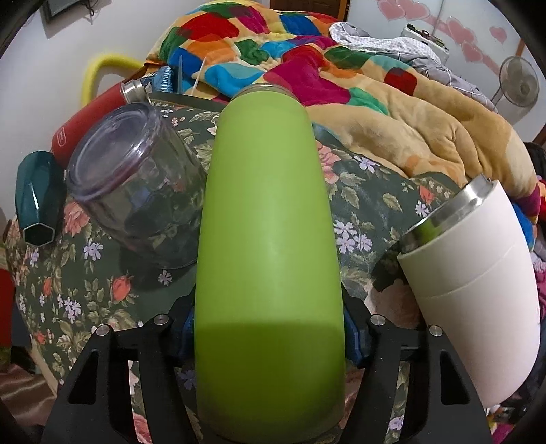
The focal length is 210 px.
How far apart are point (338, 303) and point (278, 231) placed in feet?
0.120

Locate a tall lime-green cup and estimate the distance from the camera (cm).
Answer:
(270, 246), 7.3 cm

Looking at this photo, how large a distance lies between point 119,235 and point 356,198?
5.99 inches

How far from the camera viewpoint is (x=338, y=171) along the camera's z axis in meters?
0.153

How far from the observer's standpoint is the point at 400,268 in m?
0.124

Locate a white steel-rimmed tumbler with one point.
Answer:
(478, 294)

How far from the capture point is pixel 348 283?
0.123 metres

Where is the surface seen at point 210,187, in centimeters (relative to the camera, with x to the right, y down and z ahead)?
(-2.5, -1.7, 9.3)

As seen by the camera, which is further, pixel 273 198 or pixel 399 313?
pixel 399 313

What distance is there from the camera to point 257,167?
84mm

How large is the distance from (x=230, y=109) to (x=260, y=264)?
87 mm

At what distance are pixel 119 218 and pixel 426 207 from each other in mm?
208

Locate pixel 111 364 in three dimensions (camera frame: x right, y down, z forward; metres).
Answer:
(-0.056, 0.050, 0.048)

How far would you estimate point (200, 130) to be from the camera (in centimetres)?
17.4

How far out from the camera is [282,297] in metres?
0.067

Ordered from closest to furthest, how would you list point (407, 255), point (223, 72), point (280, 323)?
point (280, 323), point (407, 255), point (223, 72)

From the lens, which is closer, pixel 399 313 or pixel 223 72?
pixel 399 313

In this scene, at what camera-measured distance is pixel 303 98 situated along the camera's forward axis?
1.033 feet

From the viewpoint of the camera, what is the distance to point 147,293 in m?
0.124
